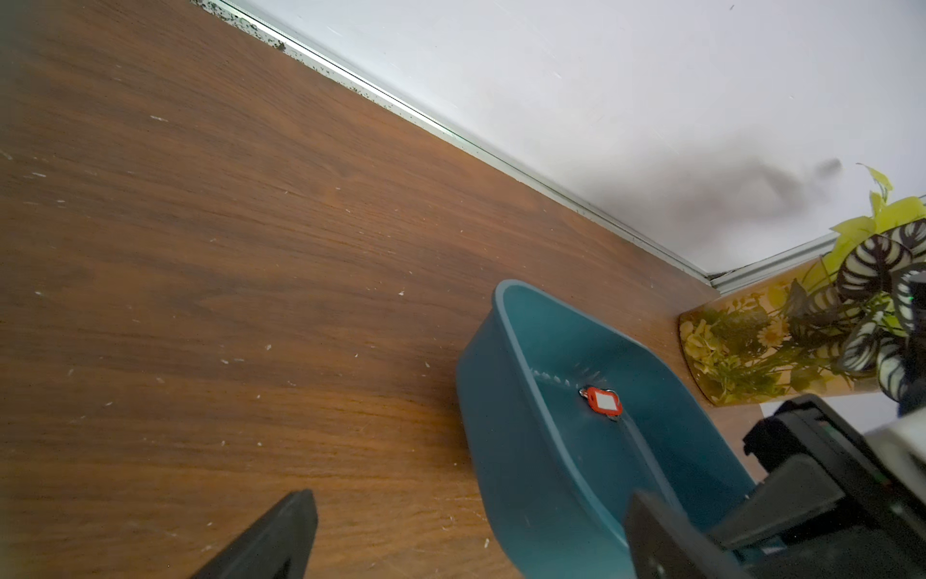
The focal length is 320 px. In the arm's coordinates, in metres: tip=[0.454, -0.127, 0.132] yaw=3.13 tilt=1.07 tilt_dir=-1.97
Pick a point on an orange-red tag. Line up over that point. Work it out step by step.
Orange-red tag: pixel (603, 399)
Going straight down, the gripper lands at: (346, 496)
Error right in the image ≈ 0.234 m
Error up in the image ≈ 0.078 m
Image right, in the arm's axes = (cos(yaw), sin(yaw)) = (cos(3.13), sin(3.13)) = (-1.000, 0.012)
Image up, in the arm's axes = (-sin(yaw), cos(yaw)) = (-0.012, -1.000)
Move = error right × image right + error up × image up = 0.234 × (-1.000, 0.012) + 0.078 × (-0.012, -1.000) = (-0.235, -0.075) m
Goal = tip + move = (0.454, -0.127) + (-0.235, -0.075) = (0.219, -0.202) m
Distance to move = √((-0.235)² + (-0.075)²) = 0.247 m
Lined up to begin with (within 0.02 m)? 0.247 ≥ 0.02, so no
